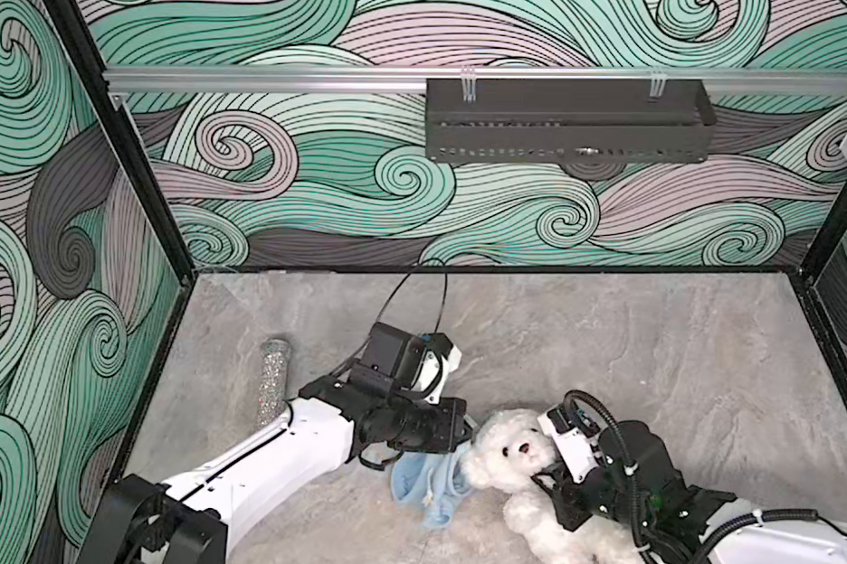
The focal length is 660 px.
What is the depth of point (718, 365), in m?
1.095
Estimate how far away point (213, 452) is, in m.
0.992
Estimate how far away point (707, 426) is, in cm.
102.1
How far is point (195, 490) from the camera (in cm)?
48.0
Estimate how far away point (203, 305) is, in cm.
118.0
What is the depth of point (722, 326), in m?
1.147
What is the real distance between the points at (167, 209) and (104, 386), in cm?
33.6
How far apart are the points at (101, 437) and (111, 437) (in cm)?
3.0
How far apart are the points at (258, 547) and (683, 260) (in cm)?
89.6
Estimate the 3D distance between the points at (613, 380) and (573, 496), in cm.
33.8
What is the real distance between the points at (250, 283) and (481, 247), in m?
0.435
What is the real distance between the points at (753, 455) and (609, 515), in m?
0.357
